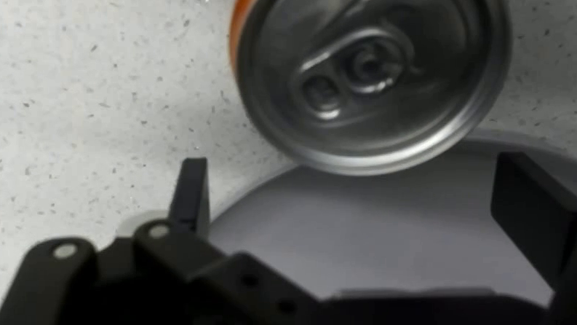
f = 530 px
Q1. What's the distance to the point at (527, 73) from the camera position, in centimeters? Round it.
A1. 23 cm.

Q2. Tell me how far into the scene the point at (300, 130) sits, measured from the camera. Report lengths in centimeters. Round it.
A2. 11 cm.

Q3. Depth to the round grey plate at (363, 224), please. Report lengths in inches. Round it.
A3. 11 in.

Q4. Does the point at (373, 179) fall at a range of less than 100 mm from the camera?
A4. No.

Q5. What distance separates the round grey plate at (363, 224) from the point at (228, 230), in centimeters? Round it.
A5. 7 cm.

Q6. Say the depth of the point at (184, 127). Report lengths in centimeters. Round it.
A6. 23 cm.

